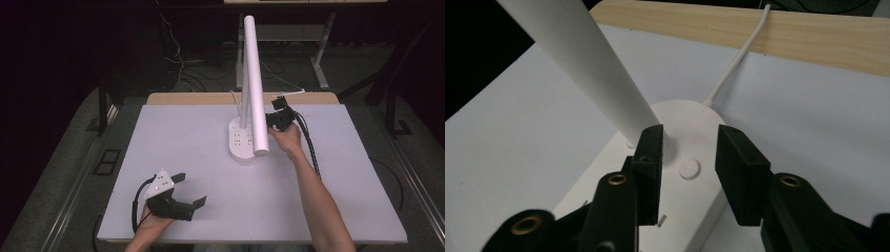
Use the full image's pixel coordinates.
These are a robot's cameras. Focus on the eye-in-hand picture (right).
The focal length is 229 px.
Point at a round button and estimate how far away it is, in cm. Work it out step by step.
Pixel: (689, 169)
Opposite edges: (679, 169), (699, 169)
Span in pixels = 699 - 679 = 20 px
Real span ≈ 1.3 cm
Depth = focal length * real span / span in pixels = 229 * 1.3 / 20 = 14.9 cm
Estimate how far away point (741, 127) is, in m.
0.188
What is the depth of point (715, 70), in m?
0.229
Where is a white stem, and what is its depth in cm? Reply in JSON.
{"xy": [587, 63], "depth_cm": 8.6}
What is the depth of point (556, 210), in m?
0.169
